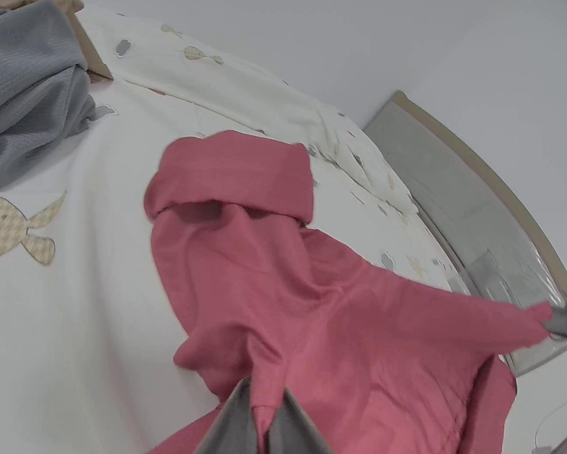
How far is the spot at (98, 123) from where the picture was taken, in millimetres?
about 179 mm
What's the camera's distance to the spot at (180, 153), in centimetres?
about 15.1 cm
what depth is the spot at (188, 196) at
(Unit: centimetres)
about 13.3 cm
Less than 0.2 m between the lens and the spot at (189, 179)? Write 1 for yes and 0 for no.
1
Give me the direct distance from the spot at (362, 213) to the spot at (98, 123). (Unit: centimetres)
about 44.3 cm
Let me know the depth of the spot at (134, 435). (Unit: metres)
about 0.060 m
